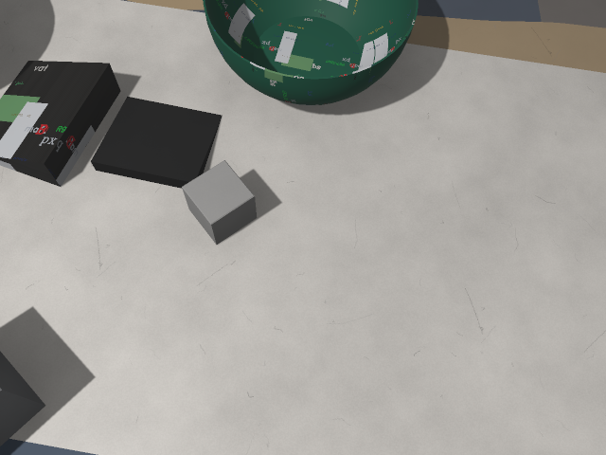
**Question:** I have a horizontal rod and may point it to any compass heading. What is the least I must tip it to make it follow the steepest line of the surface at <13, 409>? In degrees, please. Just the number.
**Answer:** 90

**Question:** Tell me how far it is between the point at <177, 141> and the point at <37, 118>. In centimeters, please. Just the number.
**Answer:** 8

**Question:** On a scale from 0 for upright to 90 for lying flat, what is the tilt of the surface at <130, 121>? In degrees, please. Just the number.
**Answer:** 80

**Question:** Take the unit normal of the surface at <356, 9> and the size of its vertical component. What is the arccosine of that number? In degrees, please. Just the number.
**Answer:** 51

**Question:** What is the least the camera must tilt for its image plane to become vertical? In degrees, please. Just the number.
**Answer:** 65

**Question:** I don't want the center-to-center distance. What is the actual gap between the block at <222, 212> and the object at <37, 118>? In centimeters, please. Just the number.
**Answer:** 8

